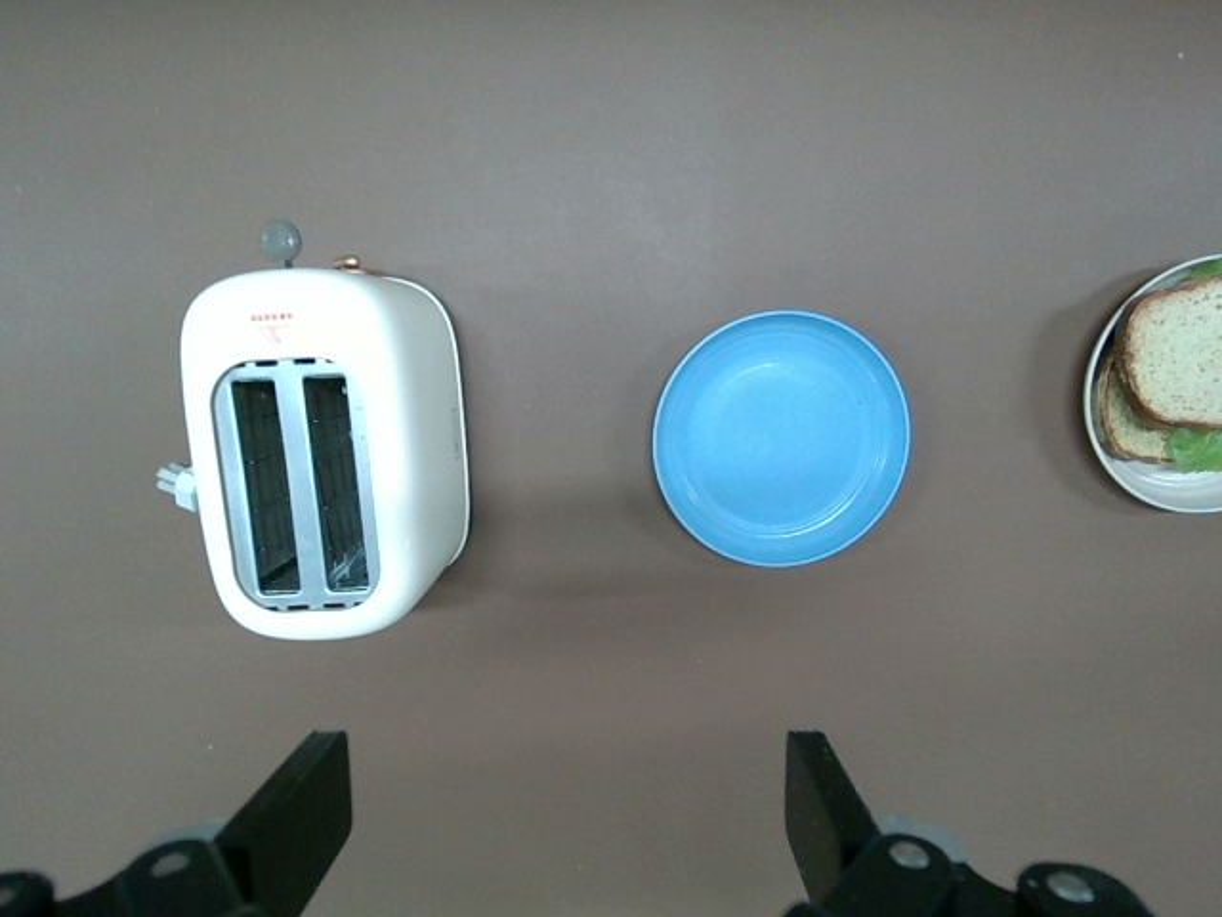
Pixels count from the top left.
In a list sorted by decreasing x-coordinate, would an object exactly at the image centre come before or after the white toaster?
before
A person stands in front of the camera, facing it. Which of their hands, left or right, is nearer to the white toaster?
right
